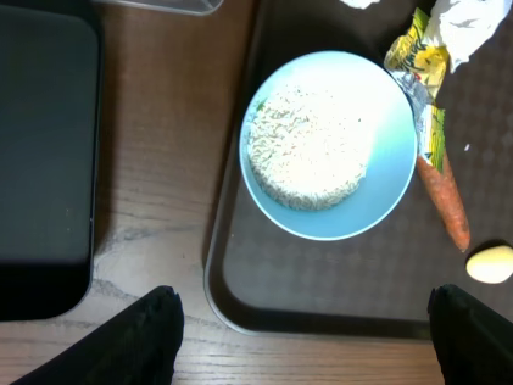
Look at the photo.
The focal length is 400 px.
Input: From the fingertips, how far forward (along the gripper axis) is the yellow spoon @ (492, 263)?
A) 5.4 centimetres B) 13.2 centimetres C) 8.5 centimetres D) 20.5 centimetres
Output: D
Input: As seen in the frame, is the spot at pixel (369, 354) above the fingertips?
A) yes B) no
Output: B
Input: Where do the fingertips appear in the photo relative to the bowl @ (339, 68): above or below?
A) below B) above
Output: A
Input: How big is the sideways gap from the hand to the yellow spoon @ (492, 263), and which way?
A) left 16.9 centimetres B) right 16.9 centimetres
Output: B
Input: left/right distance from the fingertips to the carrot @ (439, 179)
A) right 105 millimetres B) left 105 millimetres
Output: A
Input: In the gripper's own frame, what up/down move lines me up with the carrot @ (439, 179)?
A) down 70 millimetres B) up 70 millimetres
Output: A
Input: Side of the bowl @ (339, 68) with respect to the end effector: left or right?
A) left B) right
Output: B
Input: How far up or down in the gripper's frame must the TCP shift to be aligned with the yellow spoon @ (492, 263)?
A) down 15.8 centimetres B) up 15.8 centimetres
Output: A
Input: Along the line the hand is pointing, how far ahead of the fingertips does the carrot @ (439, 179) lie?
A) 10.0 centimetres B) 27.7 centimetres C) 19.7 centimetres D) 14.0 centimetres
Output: C
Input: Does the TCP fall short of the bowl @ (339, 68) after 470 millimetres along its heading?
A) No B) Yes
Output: A
